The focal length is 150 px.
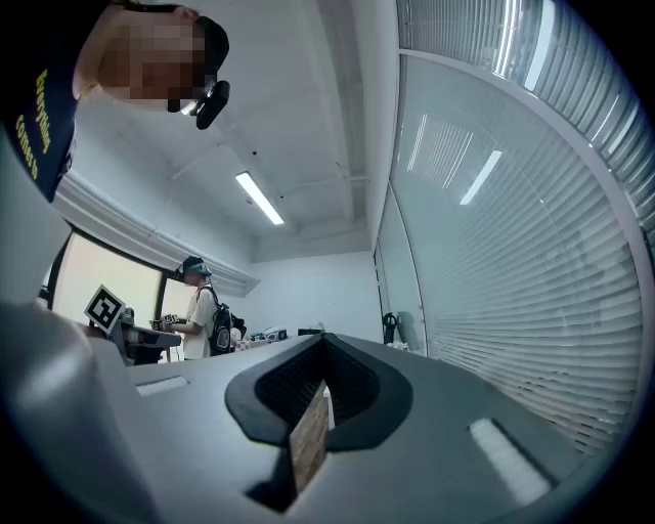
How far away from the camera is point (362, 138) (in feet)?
6.681

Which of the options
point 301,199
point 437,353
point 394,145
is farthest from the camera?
point 301,199

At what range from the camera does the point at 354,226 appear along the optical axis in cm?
373.0

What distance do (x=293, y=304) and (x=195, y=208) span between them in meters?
2.818

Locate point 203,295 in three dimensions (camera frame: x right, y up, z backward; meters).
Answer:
(-0.978, -0.287, -1.003)

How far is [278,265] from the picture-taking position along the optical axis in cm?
373.9

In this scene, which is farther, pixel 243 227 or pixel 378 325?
pixel 243 227

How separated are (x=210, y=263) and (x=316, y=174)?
2512 millimetres

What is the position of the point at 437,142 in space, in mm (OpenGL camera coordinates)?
(532, 563, -550)

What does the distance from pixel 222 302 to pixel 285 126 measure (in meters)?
3.550

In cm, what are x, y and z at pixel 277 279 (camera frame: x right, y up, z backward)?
(-120.3, -51.1, -359.5)

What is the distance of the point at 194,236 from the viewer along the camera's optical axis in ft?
7.774

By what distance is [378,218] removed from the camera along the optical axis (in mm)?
2236

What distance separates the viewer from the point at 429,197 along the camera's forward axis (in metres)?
0.764

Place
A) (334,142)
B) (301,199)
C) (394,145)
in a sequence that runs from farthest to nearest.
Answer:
(301,199) → (334,142) → (394,145)

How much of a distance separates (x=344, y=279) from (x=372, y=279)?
0.587m

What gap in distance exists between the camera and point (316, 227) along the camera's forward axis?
394.1cm

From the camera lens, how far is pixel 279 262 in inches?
148.26

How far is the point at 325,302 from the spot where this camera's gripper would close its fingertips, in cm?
320.3

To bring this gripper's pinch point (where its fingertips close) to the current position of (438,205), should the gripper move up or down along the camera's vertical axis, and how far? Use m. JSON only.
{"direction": "up", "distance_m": 0.333}

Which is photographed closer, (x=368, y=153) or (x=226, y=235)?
(x=368, y=153)

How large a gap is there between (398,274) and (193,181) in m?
3.695

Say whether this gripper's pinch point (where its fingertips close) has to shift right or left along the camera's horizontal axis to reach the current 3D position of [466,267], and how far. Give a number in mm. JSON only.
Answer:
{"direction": "right", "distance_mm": 591}

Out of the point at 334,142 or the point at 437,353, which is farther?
the point at 334,142

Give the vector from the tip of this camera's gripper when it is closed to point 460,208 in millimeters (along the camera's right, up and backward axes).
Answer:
(568, 268, -415)

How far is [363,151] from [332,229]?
195.8 cm

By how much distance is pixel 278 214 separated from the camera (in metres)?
2.594
